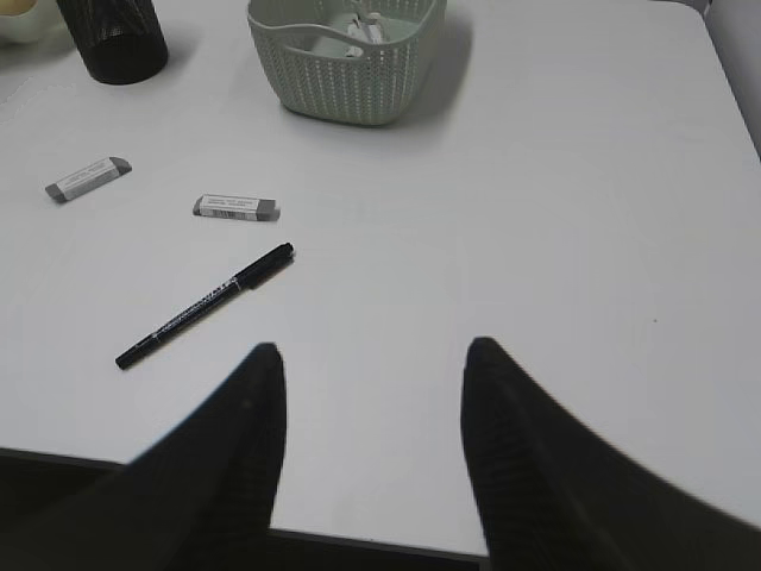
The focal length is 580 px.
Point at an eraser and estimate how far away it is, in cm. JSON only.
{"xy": [212, 205], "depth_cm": 44.4}
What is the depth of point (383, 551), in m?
0.31
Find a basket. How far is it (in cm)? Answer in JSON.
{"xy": [378, 89], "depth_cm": 47.2}
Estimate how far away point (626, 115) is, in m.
0.52
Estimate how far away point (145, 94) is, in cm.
54.3
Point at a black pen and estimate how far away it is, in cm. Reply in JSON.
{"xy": [265, 267], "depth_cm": 41.0}
